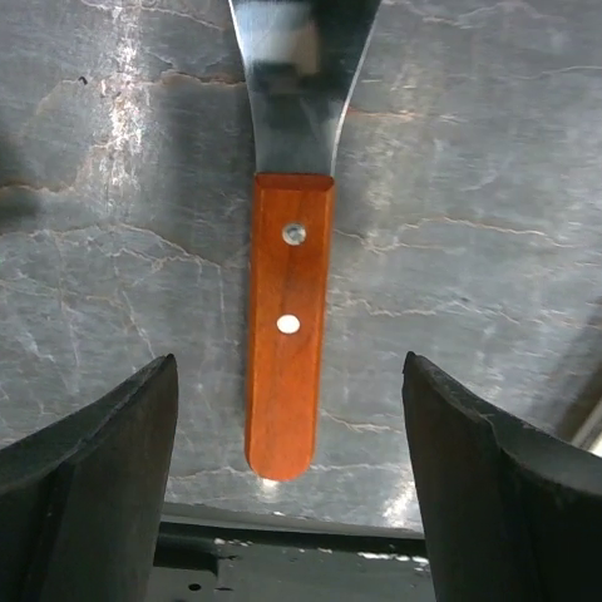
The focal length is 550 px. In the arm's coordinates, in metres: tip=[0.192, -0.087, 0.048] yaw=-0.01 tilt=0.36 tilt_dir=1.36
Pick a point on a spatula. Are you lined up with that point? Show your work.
Spatula: pixel (302, 36)
Spot straight below the gripper: (286, 327)
Error right in the image ≈ 0.006 m
Error up in the image ≈ 0.080 m
Image right, in the arm's axes = (cos(yaw), sin(yaw)) = (cos(-0.01), sin(-0.01)) = (1.000, -0.010)
Image up, in the arm's axes = (-sin(yaw), cos(yaw)) = (0.010, 1.000)
Move = error right * image right + error up * image up = 0.006 * (1.000, -0.010) + 0.080 * (0.010, 1.000) = (0.007, 0.080) m
New position = tip + move = (0.192, -0.087) + (0.007, 0.080) = (0.199, -0.007) m
Length of the move = sqrt(0.007^2 + 0.080^2) = 0.080 m
Lined up (within 0.02 m)? 0.080 >= 0.02, so no
